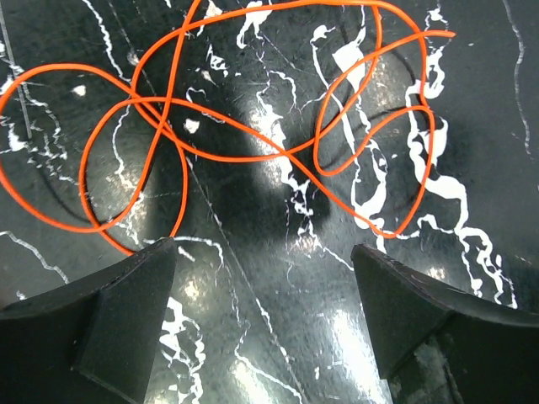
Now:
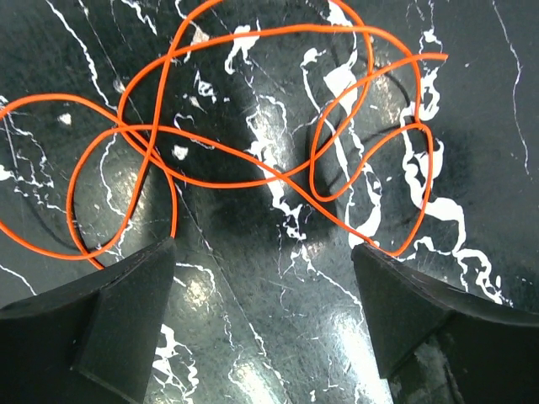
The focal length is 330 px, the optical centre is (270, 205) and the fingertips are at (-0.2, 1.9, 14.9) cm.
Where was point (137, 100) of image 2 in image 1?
[150, 72]
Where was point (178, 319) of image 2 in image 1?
[186, 293]
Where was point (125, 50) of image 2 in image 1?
[139, 23]
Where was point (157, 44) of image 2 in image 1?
[171, 17]
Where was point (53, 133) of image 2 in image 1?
[67, 104]
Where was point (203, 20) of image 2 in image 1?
out of view
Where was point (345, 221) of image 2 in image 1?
[351, 198]
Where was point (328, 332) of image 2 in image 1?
[333, 308]
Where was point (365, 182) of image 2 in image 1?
[371, 158]
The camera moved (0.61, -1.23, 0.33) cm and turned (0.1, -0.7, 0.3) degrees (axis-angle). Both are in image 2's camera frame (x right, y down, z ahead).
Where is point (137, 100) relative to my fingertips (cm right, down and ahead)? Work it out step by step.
In image 1: (150, 72)
Lens distortion: small
Corrected for the turn = (150, 72) rotated by (-0.1, 0.7, -0.3) degrees = (154, 74)
Shift in y = 74 - 100 = -26 px
Pixels from centre = 74 - 205 = -131 px
Depth = (focal length · move down - pixels from centre · move ahead) / shift = (330 · (-1.23) - (-131) · 0.33) / (-26) = (-405.9 - (-43.23)) / (-26) = -362.67 / (-26) = 13.9 cm
Right of the camera = (x - centre x) · depth / focal length = (137 - 270) · 13.9 / 330 = -5.6 cm
Down from the camera = (y - centre y) · depth / focal length = (100 - 205) · 13.9 / 330 = -4.4 cm
Offset = (right, down, depth) - fingertips = (-5.6, -4.4, 13.9) - (-0.2, 1.9, 14.9) = (-5.4, -6.3, -1.0) cm
Would the fingertips close on that exact spot? no
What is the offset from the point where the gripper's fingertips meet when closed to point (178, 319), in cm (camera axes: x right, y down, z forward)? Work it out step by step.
In image 1: (186, 293)
Lens distortion: small
Corrected for the turn = (186, 293) rotated by (-0.1, 0.7, -0.3) degrees = (191, 294)
Shift in y = 294 - 319 = -25 px
Pixels from centre = 294 - 205 = 89 px
Depth = (focal length · move down - pixels from centre · move ahead) / shift = (330 · (-1.23) - 89 · 0.33) / (-25) = (-405.9 - 29.37) / (-25) = -435.27 / (-25) = 17.4 cm
Right of the camera = (x - centre x) · depth / focal length = (178 - 270) · 17.4 / 330 = -4.9 cm
Down from the camera = (y - centre y) · depth / focal length = (319 - 205) · 17.4 / 330 = 6.0 cm
Offset = (right, down, depth) - fingertips = (-4.9, 6.0, 17.4) - (-0.2, 1.9, 14.9) = (-4.7, 4.1, 2.5) cm
Would the fingertips close on that exact spot? no
